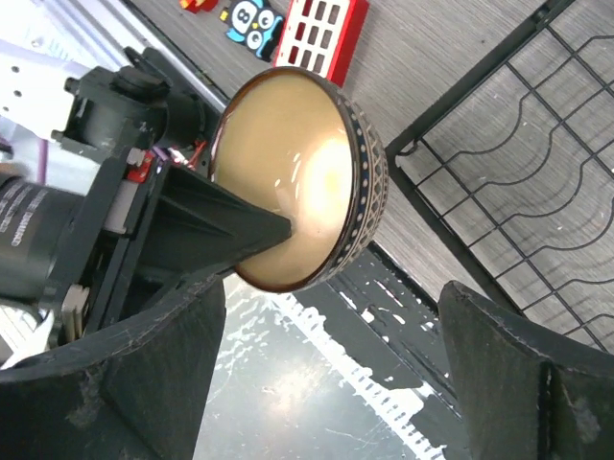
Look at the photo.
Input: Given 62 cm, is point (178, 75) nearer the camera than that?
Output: yes
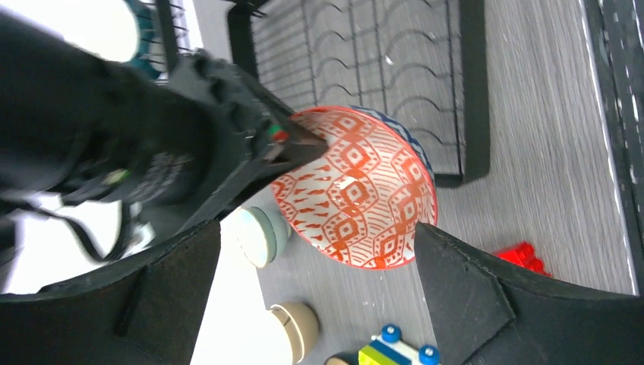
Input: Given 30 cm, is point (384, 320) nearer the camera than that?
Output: no
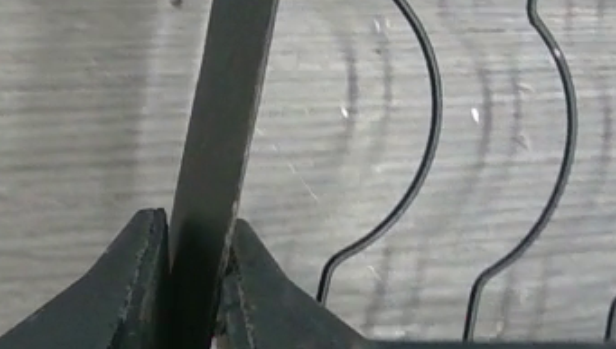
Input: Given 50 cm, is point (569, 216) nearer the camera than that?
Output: yes
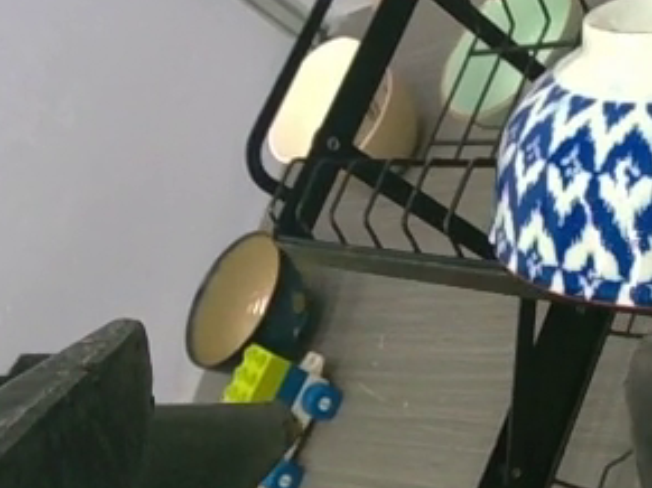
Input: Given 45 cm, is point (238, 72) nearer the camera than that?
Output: no
